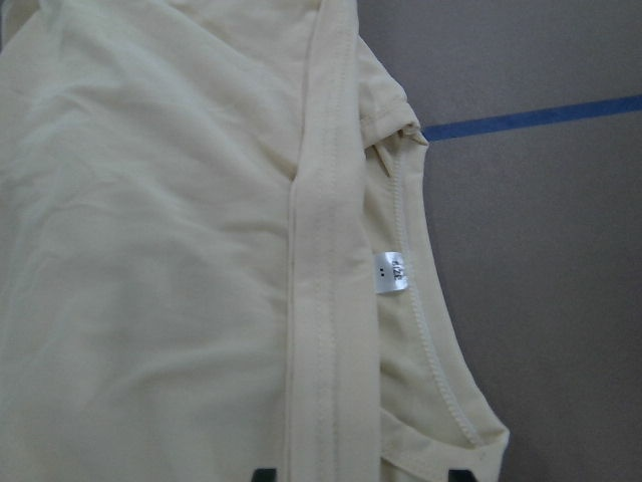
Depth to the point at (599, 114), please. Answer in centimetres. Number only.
25.7
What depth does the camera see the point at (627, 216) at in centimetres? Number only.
23.2
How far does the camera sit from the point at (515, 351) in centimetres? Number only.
21.3
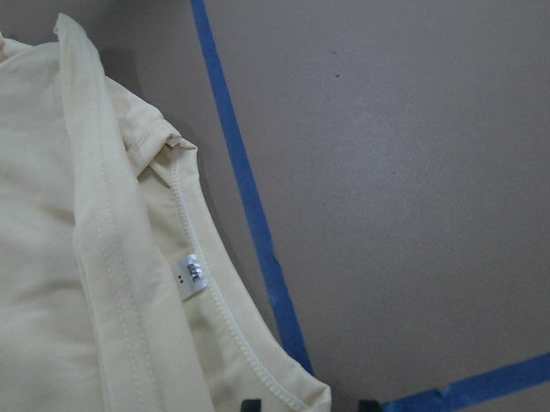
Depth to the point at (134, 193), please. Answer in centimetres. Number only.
21.3
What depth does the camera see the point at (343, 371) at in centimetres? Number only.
17.7
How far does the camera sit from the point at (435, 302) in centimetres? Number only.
18.5
